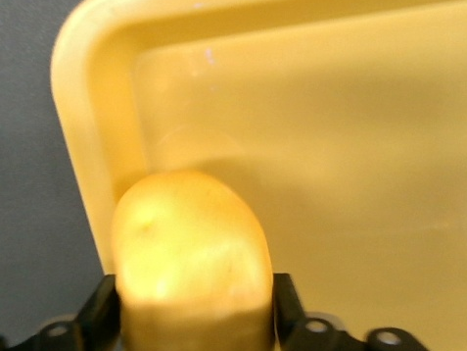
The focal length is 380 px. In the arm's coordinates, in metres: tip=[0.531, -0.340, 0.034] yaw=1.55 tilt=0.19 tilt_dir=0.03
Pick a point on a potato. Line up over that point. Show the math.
Potato: pixel (191, 238)
Where the gripper would land: (198, 307)
Offset right in the picture ≈ 0.000 m
Offset up in the picture ≈ 0.046 m
Picture right, in the arm's axes = (cos(yaw), sin(yaw)) = (cos(1.55), sin(1.55)) = (0.021, 1.000)
Picture up, in the arm's axes = (-sin(yaw), cos(yaw)) = (-1.000, 0.021)
Move = offset right · picture right + offset up · picture up = 0.000 · (0.021, 1.000) + 0.046 · (-1.000, 0.021) = (-0.046, 0.001) m
Target = tip + move = (0.531, -0.340) + (-0.046, 0.001) = (0.485, -0.339) m
Distance to move = √((-0.046)² + 0.001²) = 0.046 m
Lined up before the move (within 0.02 m)? 0.046 ≥ 0.02, so no
